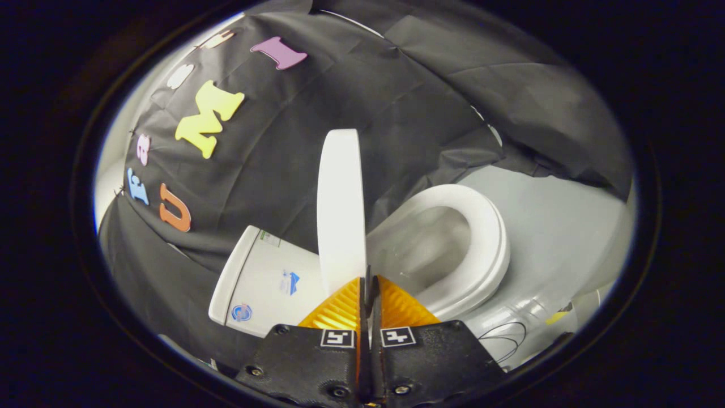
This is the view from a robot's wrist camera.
If I'm looking through this camera, how far away is the spot at <431, 158>?
Answer:
1.046 metres.
How much farther than the spot at <487, 275> is the spot at <429, 190> from the camera?
Answer:
0.217 metres.
Range to the spot at <395, 214>?
Answer:
0.486 metres.
